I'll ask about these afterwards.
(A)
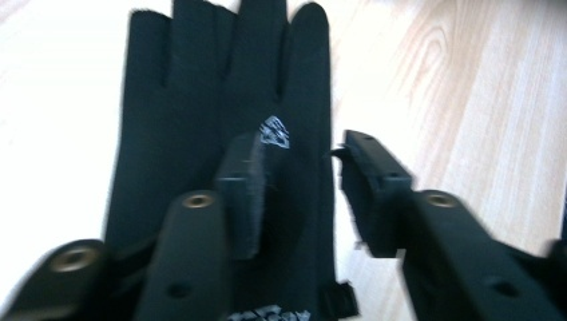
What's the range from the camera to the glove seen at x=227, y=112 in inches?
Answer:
6.1 inches
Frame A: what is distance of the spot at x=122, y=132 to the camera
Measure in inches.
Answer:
5.5 inches
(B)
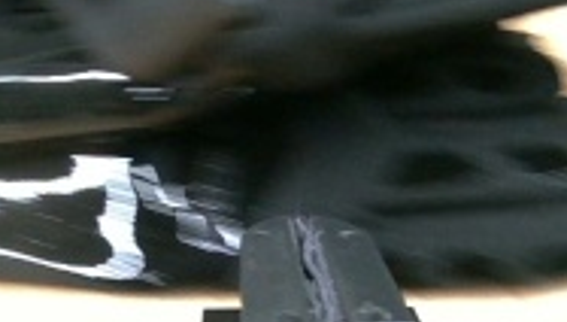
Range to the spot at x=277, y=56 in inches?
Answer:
4.4 inches
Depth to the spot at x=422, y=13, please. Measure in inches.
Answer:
4.5 inches
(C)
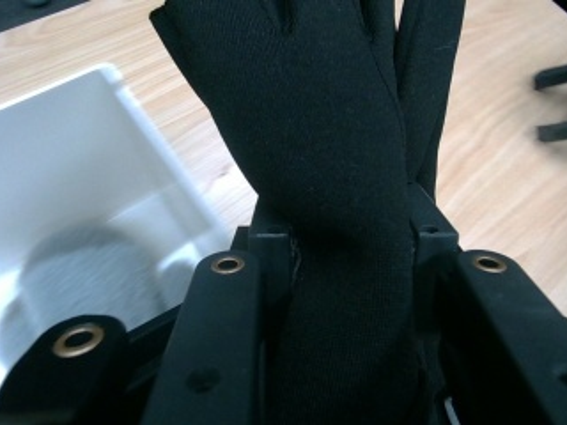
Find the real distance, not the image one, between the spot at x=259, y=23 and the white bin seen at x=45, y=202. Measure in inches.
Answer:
9.3 inches
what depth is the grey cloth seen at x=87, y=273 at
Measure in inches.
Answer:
9.9 inches
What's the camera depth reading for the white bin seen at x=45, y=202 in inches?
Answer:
10.3 inches
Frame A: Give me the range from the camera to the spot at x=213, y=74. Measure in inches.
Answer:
6.3 inches
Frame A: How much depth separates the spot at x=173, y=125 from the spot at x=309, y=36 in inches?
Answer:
1.4 inches
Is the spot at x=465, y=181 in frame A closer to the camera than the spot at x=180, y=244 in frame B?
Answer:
No
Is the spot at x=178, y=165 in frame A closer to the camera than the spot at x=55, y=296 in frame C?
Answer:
Yes
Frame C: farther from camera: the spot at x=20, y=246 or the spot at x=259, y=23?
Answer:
The spot at x=20, y=246
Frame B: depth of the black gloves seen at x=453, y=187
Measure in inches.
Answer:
5.3 inches
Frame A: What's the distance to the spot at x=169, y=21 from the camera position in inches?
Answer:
6.6 inches
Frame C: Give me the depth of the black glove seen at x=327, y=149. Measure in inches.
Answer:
3.4 inches
